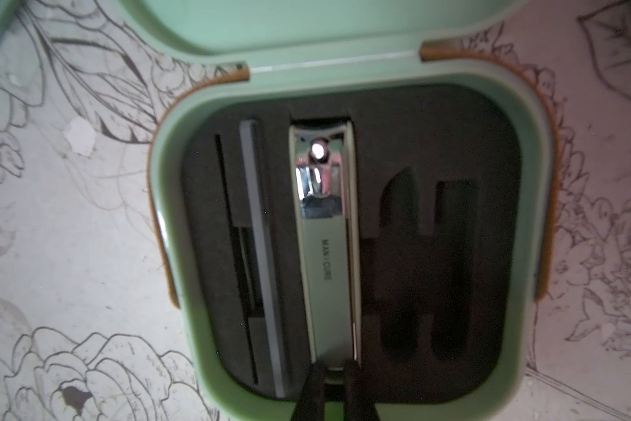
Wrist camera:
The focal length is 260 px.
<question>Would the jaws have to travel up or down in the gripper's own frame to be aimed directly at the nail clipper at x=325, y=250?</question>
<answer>You'd move up.</answer>
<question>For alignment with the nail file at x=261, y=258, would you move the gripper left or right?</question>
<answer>Looks like left.</answer>
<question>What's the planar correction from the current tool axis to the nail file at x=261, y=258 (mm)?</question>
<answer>Shift 24 mm left and 42 mm up.</answer>
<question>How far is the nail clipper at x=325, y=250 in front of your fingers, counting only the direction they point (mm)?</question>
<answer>8 mm along the approach axis.</answer>
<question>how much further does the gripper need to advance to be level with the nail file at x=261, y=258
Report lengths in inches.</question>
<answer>0.3 in forward.</answer>
